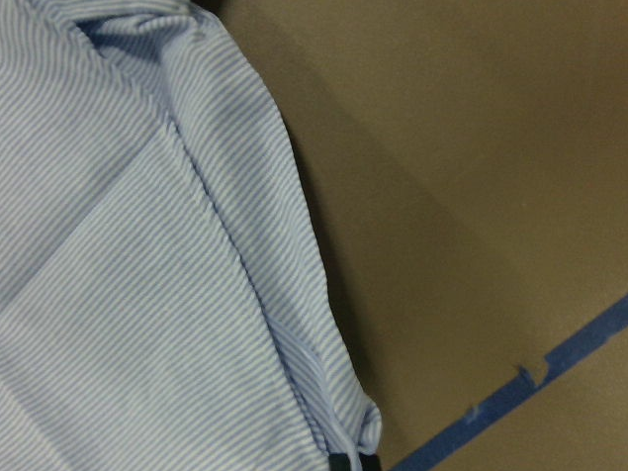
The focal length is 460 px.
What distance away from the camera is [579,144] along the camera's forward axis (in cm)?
16.6

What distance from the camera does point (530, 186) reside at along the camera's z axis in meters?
0.17

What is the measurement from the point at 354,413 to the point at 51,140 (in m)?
0.15

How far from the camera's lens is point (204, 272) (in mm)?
167

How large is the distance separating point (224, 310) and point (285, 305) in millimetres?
22

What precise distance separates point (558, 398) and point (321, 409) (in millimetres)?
94

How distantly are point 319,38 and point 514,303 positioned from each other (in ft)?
0.41

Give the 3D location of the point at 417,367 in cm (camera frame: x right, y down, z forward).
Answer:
(4.1, 5.3, 18.2)

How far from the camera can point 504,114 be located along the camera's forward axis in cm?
16.9

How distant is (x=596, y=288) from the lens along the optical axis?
0.17m

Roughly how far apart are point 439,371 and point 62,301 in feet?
0.48

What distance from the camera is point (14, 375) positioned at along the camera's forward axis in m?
0.18

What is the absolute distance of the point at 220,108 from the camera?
166mm

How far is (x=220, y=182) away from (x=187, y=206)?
0.049 feet

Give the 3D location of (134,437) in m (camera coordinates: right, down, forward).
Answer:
(-0.065, 0.073, 0.166)

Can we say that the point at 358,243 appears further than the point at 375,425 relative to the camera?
Yes

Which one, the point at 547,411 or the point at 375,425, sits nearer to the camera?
the point at 375,425

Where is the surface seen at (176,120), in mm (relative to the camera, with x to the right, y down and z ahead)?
(-52, -43, 173)

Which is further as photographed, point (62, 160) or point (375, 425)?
point (62, 160)

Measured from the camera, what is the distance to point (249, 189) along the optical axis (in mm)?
168

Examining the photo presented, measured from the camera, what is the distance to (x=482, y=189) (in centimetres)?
17.2
